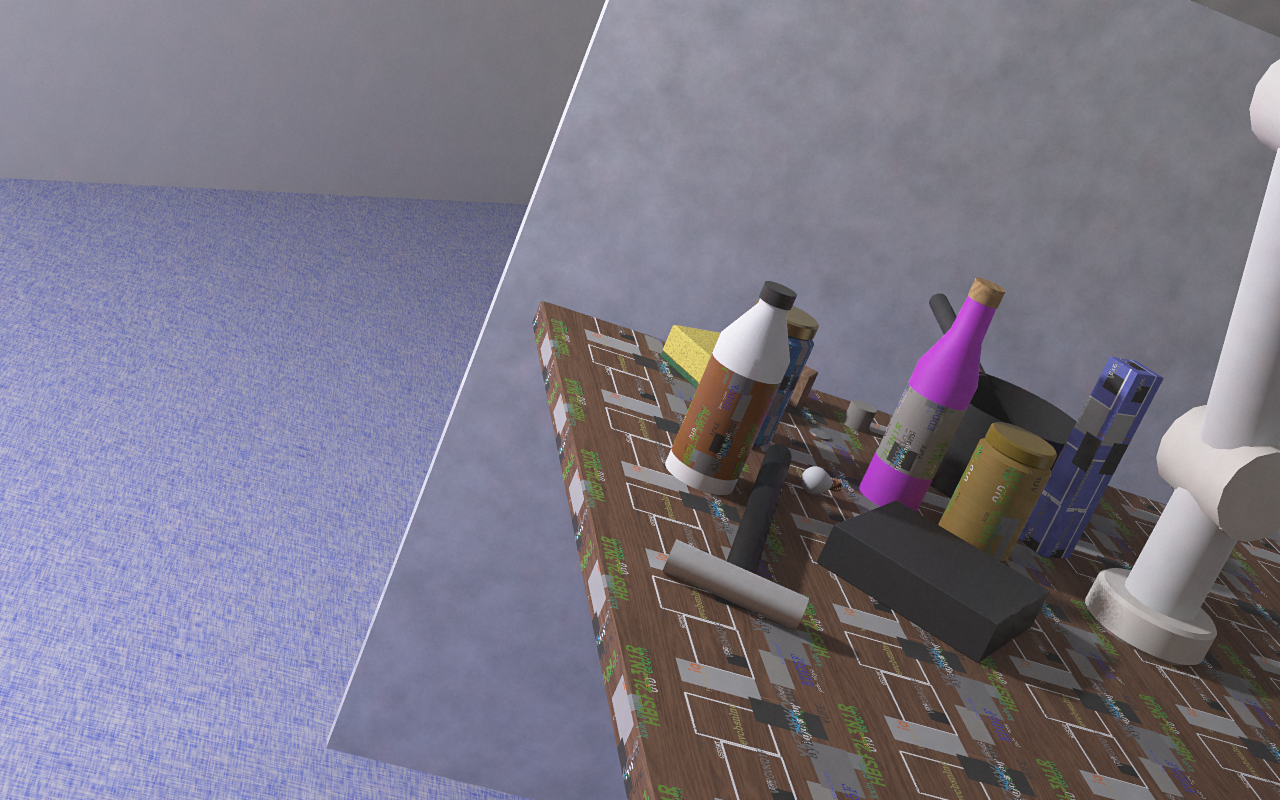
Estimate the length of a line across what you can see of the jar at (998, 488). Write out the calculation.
Real span: about 7.0 cm
Edges: (964, 471), (1034, 506)
Span in the image = sqrt((1034 - 964)^2 + (506 - 471)^2) = 78 px
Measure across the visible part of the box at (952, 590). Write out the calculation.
Real span: about 18.0 cm
Edges: (838, 523), (1022, 632)
Span in the image = sqrt((1022 - 838)^2 + (632 - 523)^2) = 214 px
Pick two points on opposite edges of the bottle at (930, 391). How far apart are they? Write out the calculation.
Real span: about 5.8 cm
Edges: (909, 381), (966, 408)
Span in the image = sqrt((966 - 909)^2 + (408 - 381)^2) = 63 px
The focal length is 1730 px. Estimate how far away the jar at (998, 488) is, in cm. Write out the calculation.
Distance = focal length * real span / span in the image = 1730 * 7.0 / 78 = 155.3 cm
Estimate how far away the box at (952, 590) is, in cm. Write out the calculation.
Distance = focal length * real span / span in the image = 1730 * 18.0 / 214 = 145.5 cm
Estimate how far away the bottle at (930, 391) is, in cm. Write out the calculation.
Distance = focal length * real span / span in the image = 1730 * 5.8 / 63 = 159.3 cm
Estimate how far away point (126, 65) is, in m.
3.809
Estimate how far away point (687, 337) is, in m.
1.775
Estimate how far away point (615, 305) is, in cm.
207.0
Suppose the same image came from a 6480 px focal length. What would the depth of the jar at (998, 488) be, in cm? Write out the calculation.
Distance = focal length * real span / span in the image = 6480 * 7.0 / 78 = 581.5 cm
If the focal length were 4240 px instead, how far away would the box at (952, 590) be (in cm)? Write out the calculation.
Distance = focal length * real span / span in the image = 4240 * 18.0 / 214 = 356.6 cm
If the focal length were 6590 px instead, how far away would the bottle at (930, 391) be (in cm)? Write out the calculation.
Distance = focal length * real span / span in the image = 6590 * 5.8 / 63 = 606.7 cm
